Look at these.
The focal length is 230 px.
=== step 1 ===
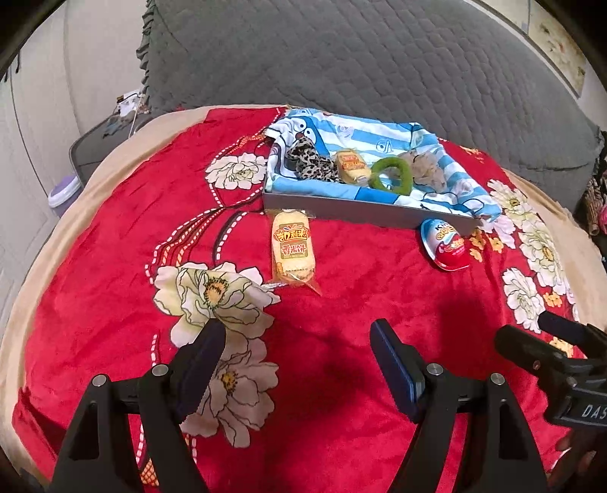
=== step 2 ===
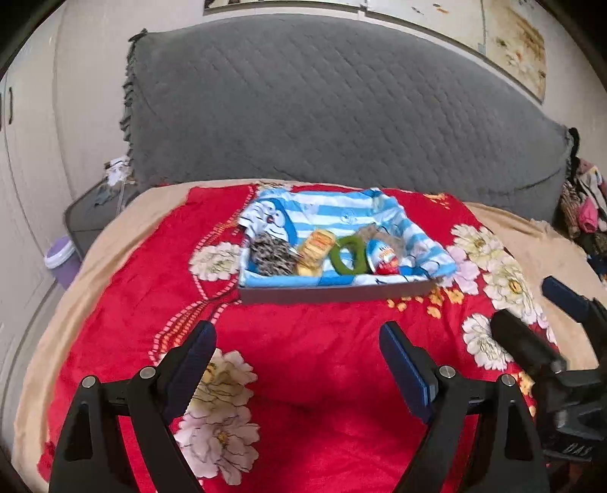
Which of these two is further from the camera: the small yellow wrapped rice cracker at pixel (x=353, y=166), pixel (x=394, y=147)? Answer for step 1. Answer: pixel (x=394, y=147)
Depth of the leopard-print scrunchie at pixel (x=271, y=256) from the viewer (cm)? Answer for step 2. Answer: 35.9 centimeters
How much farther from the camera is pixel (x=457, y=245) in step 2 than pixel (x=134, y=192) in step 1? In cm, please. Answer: 16.0 centimeters
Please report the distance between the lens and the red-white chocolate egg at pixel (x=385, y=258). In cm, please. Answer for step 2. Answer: 33.9 centimeters
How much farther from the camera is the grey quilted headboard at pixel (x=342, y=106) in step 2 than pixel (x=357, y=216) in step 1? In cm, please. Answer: 30.4 centimeters
